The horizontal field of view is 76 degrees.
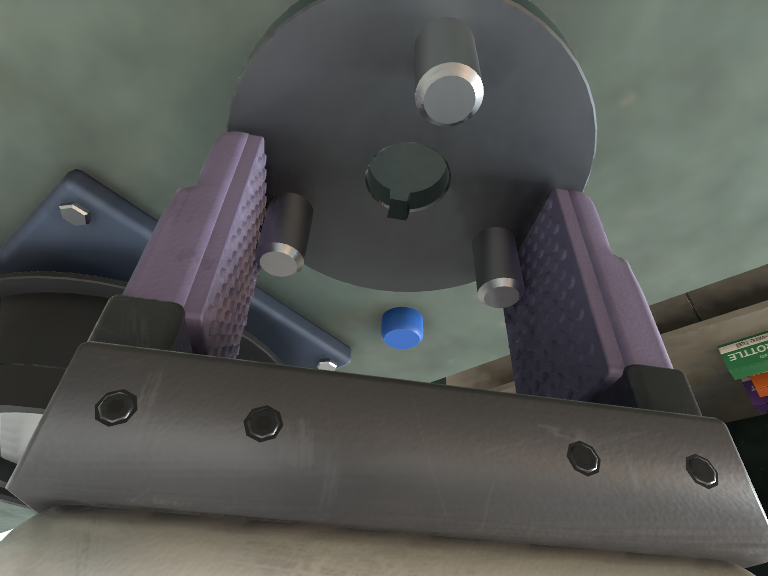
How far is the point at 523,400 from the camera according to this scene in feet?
0.233

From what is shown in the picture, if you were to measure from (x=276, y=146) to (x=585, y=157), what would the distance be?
74 millimetres

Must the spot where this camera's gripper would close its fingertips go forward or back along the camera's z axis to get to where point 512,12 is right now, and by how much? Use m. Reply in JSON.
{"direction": "back", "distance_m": 0.038}

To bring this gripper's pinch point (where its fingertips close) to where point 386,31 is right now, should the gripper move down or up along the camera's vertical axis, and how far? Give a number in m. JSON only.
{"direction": "up", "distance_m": 0.032}

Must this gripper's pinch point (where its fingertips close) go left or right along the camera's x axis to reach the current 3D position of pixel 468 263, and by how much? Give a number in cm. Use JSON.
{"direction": "right", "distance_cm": 2.1}

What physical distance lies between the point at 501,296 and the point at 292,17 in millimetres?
79

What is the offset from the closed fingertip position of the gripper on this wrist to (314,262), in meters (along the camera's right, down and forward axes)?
(-0.025, 0.010, 0.018)

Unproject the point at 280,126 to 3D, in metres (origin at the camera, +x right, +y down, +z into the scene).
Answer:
(-0.024, -0.037, 0.113)

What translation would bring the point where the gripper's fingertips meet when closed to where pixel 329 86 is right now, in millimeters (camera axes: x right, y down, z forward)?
(-16, -25, -25)

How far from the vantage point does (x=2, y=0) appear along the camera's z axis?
0.411ft

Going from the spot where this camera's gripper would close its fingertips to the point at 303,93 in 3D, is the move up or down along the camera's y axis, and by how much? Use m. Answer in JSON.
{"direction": "up", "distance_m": 0.024}

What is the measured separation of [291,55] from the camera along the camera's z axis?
0.100 metres

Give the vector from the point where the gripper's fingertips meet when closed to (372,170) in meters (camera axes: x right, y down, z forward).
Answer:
(-0.008, -0.021, 0.032)

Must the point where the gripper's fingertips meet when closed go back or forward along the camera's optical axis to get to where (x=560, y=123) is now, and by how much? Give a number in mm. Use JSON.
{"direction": "back", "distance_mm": 20}

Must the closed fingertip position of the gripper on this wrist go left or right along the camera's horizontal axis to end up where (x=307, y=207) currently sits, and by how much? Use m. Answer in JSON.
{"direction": "left", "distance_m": 0.024}

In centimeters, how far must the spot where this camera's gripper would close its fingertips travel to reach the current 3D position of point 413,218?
0.5

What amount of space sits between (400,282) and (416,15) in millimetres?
78

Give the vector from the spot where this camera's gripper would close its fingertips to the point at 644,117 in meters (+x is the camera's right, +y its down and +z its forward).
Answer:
(0.073, -0.032, 0.014)

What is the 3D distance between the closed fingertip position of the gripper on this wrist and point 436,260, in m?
0.022

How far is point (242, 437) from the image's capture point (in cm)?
6.0
